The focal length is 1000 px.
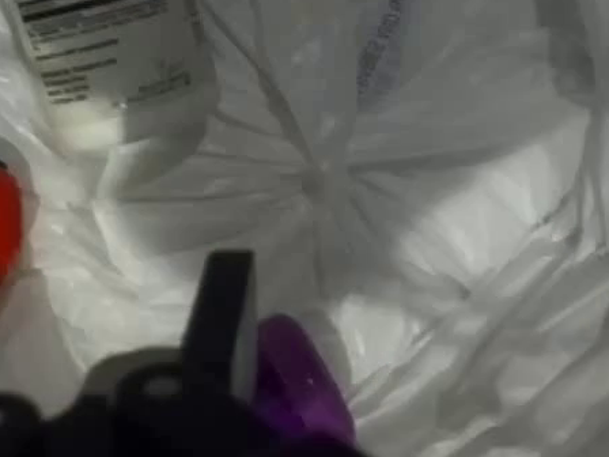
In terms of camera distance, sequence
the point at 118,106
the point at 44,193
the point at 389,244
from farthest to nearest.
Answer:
the point at 389,244 > the point at 44,193 > the point at 118,106

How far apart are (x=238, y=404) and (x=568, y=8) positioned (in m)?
0.23

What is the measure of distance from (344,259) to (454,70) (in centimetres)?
6.8

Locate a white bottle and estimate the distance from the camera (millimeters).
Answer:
(102, 8), 239 millimeters

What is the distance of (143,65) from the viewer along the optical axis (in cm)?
24.4

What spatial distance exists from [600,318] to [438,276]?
0.05 metres

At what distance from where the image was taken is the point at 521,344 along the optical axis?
0.32 meters

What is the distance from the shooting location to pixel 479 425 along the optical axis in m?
0.32

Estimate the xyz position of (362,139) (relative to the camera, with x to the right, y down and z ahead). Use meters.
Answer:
(0.018, -0.027, 0.305)

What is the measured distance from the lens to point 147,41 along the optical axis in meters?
0.24

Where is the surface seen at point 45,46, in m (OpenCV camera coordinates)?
(-0.064, -0.045, 0.245)

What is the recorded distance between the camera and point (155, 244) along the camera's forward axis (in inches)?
11.75

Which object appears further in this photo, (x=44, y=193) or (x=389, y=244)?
(x=389, y=244)

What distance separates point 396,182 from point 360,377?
0.06 meters

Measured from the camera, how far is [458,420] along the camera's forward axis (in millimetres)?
318

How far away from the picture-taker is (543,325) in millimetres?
312

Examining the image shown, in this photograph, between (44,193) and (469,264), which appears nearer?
(44,193)

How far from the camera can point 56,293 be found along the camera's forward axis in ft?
0.97
